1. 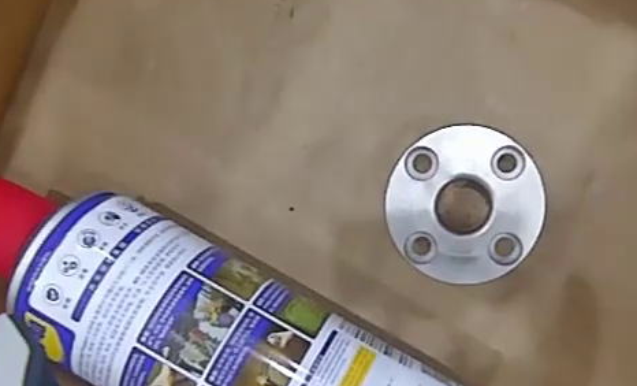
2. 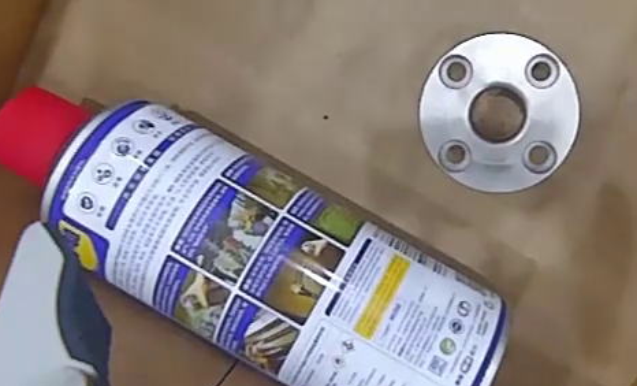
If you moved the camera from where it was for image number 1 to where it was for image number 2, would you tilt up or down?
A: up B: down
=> B: down
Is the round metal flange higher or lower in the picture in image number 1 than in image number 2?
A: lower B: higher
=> A: lower
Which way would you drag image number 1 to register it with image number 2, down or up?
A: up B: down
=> A: up
